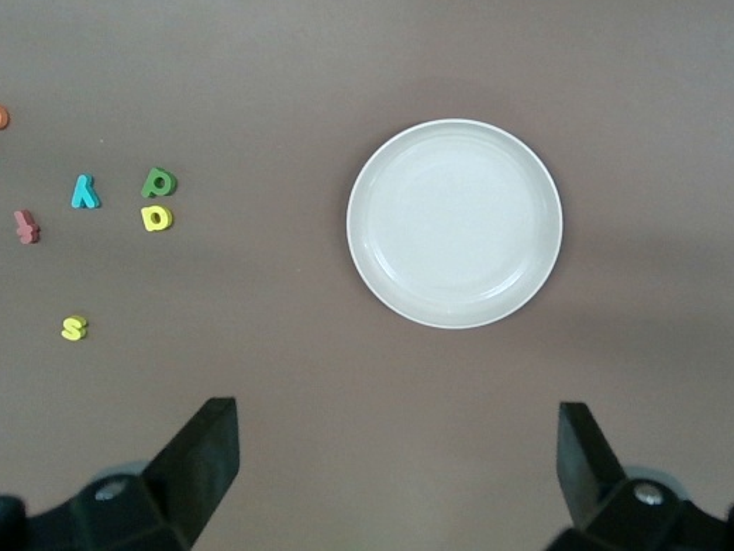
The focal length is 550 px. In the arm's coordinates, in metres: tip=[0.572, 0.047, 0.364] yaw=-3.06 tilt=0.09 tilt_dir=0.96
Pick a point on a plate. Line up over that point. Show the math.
Plate: pixel (455, 220)
Spot straight below the gripper: (444, 208)
Offset right in the image: about 0.011 m
Offset up in the image: about -0.012 m
Image right, in the arm's axes = (cos(yaw), sin(yaw)) = (cos(-3.06), sin(-3.06)) = (-0.997, -0.082)
Image up, in the arm's axes = (-sin(yaw), cos(yaw)) = (0.082, -0.997)
Move = offset right * image right + offset up * image up = 0.011 * (-0.997, -0.082) + (-0.012) * (0.082, -0.997) = (-0.012, 0.011) m
Goal = tip + move = (0.572, 0.047) + (-0.012, 0.011) = (0.560, 0.058) m
Distance to move = sqrt((-0.012)^2 + 0.011^2) = 0.016 m
Lined up already (within 0.02 m)? 0.016 < 0.02, so yes
